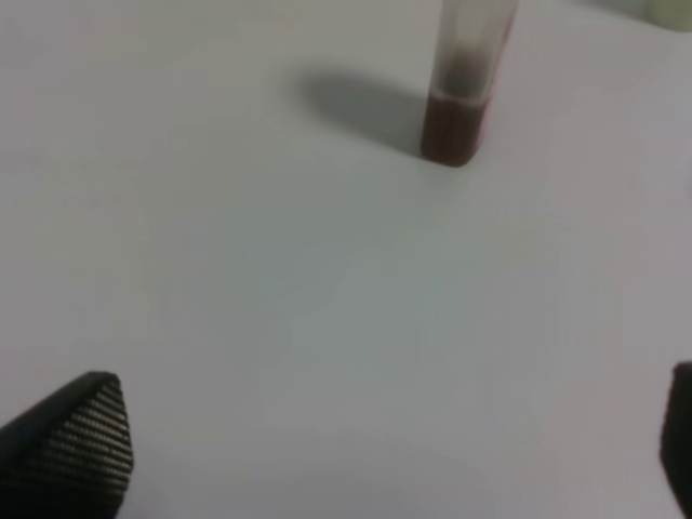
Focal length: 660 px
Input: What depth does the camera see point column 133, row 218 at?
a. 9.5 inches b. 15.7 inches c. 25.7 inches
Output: b
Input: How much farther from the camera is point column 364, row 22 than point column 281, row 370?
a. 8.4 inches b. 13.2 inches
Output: a
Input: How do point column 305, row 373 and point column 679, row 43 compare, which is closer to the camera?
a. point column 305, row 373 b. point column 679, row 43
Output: a
